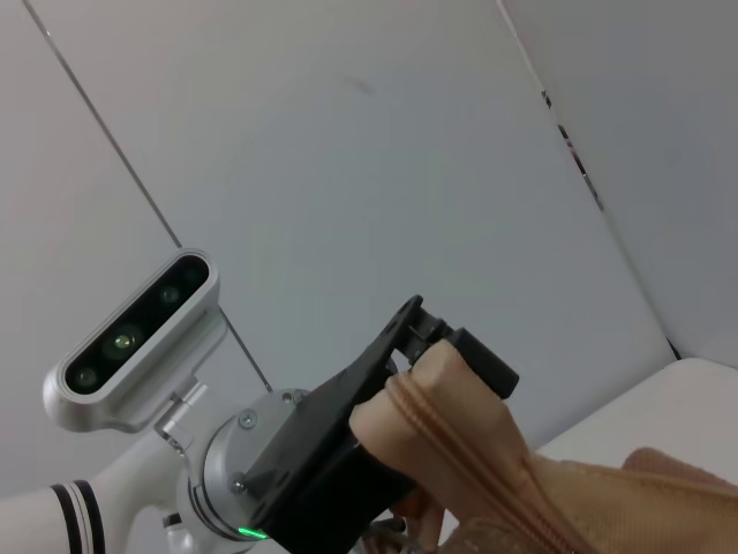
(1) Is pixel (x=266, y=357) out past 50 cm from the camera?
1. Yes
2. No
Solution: 1
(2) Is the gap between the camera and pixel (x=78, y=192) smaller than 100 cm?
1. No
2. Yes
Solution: 2
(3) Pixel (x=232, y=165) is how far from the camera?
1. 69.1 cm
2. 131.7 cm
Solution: 1
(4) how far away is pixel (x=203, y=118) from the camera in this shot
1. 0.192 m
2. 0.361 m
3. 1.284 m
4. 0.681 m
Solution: 4
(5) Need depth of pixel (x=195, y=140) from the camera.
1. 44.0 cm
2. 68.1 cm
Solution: 2
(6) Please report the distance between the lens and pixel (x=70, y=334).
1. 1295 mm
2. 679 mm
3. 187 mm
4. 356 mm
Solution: 2
